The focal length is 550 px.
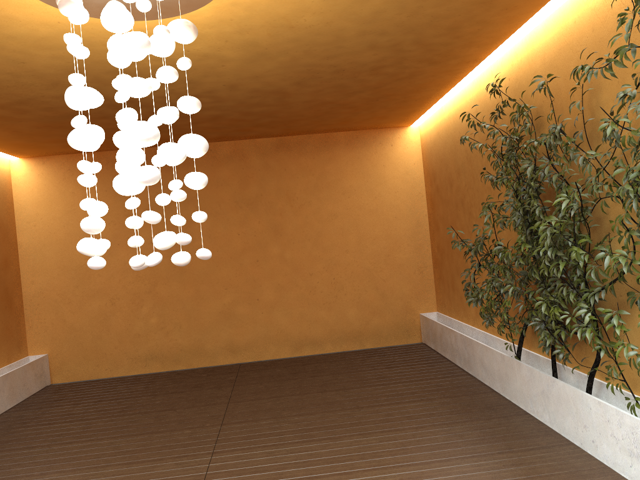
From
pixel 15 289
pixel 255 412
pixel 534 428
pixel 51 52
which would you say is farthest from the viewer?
pixel 15 289

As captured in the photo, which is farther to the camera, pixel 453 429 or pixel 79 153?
pixel 79 153

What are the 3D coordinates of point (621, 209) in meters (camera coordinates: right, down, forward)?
(1.84, -0.19, 3.39)

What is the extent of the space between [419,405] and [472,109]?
2.98 m

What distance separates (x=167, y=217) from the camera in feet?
24.4

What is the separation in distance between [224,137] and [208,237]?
1349 mm

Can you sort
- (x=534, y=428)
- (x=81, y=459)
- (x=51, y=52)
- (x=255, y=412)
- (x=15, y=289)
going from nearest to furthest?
1. (x=51, y=52)
2. (x=534, y=428)
3. (x=81, y=459)
4. (x=255, y=412)
5. (x=15, y=289)

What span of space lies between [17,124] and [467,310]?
5.22 metres

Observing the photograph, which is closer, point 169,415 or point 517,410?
point 517,410

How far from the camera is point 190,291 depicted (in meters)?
7.44

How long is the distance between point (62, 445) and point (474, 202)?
14.9 feet

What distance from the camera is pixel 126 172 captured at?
2.61 m

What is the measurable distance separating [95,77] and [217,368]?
162 inches

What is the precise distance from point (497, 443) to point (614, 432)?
84cm

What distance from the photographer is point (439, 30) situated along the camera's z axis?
4.09 meters

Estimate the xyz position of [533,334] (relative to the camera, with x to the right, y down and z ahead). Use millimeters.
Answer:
(1835, 814, 4766)

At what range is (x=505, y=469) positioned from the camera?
3.45 metres

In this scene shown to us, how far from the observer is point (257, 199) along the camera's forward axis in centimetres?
753

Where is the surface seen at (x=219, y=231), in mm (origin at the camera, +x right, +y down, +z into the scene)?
(-1362, -114, 7481)

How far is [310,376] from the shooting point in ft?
20.7

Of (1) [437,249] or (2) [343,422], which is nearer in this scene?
(2) [343,422]

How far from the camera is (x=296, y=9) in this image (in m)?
3.48

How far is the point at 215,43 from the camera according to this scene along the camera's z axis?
393 centimetres
